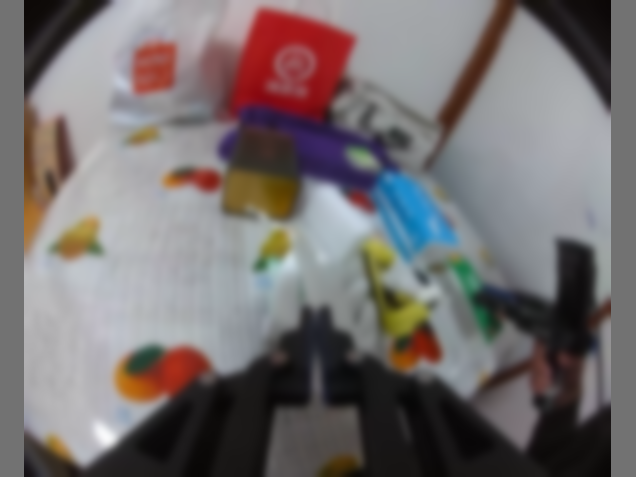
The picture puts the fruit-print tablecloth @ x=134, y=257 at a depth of 164mm.
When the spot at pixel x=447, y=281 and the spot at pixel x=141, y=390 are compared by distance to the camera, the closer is the spot at pixel x=141, y=390.
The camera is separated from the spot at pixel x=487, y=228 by 586mm.
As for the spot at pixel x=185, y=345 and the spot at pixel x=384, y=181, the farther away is the spot at pixel x=384, y=181.
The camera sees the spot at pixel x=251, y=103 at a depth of 404mm.
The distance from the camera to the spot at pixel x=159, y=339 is 136mm.
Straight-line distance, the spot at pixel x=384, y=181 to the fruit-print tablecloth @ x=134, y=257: 359mm.
